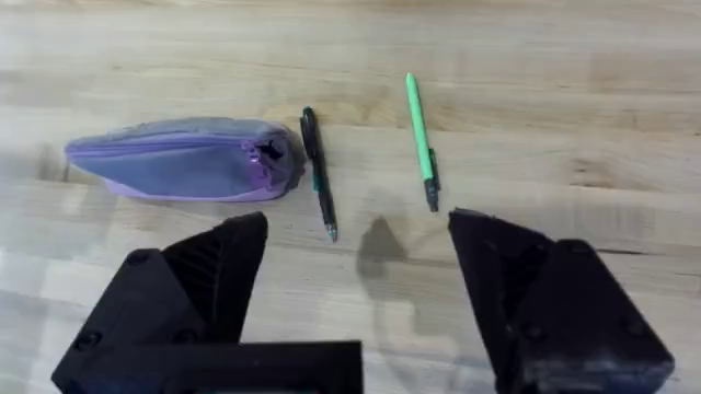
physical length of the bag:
22.7 centimeters
